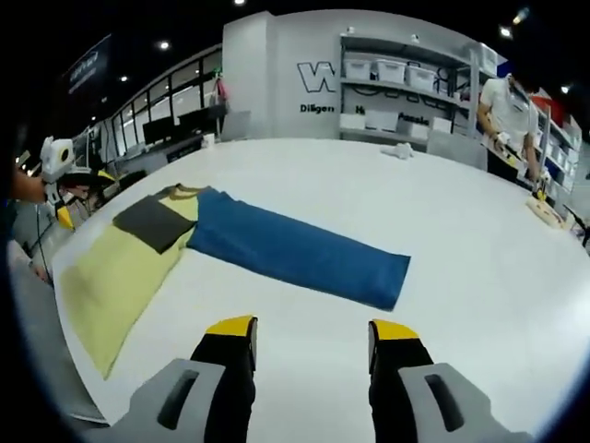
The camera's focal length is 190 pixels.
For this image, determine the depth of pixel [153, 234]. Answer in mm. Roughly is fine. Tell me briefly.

Around 285 mm.

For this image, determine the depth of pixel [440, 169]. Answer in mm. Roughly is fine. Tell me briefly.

Around 597 mm.

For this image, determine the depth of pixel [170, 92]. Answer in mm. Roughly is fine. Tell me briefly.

Around 2736 mm.

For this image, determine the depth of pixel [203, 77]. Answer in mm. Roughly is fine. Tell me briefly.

Around 2525 mm.

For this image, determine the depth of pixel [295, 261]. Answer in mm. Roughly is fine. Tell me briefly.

Around 237 mm.

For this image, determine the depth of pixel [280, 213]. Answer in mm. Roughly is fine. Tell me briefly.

Around 333 mm.

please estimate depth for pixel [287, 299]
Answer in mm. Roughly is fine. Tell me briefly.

Pixel [287, 299] sits about 194 mm away.

